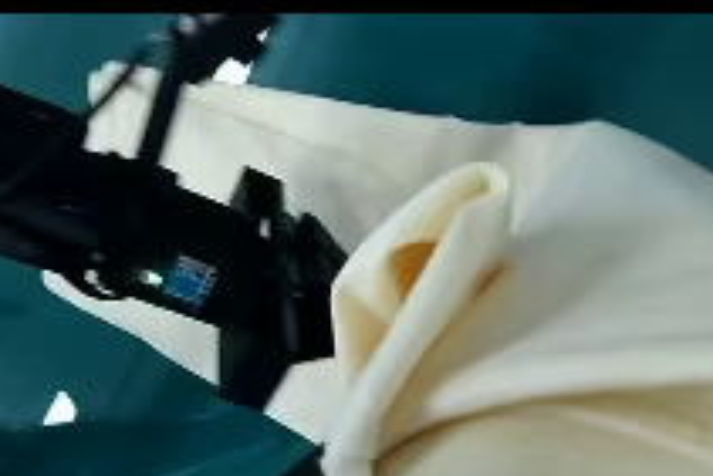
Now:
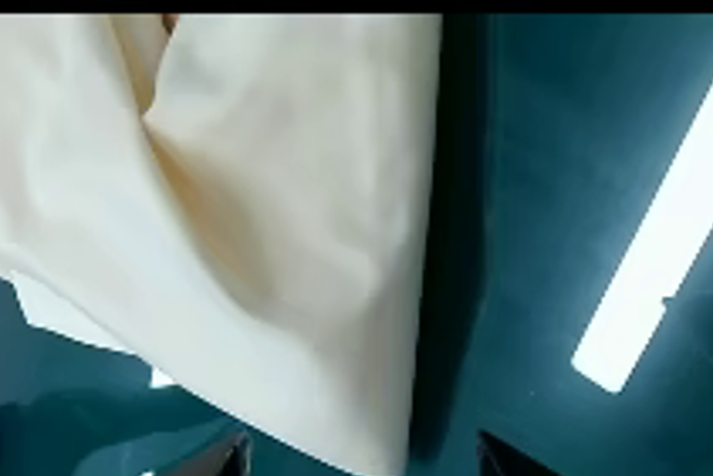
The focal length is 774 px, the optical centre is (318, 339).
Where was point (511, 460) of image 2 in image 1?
on the gripper
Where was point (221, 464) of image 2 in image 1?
on the gripper
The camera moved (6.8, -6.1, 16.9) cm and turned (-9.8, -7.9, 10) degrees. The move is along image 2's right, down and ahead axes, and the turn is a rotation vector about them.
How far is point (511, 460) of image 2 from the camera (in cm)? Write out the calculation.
In image 1: it moves with the camera, so can't triangulate
Depth ≈ 15.4 cm
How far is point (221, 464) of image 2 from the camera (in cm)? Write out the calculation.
In image 1: it moves with the camera, so can't triangulate
Depth ≈ 14.5 cm
